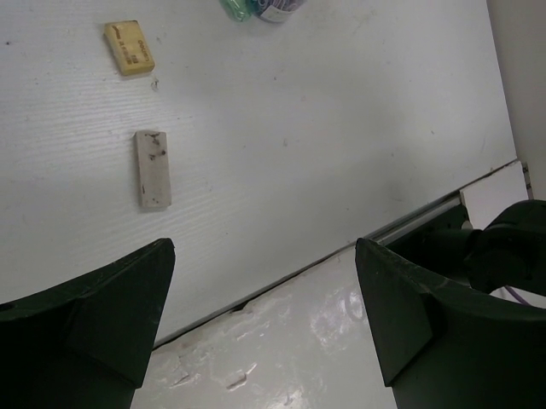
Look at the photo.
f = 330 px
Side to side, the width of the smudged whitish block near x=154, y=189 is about 2.0 centimeters.
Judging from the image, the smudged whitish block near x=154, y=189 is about 5.4 centimeters long.
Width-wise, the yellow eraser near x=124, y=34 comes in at 2.4 centimeters.
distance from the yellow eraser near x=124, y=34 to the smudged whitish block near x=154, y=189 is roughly 10.9 centimeters
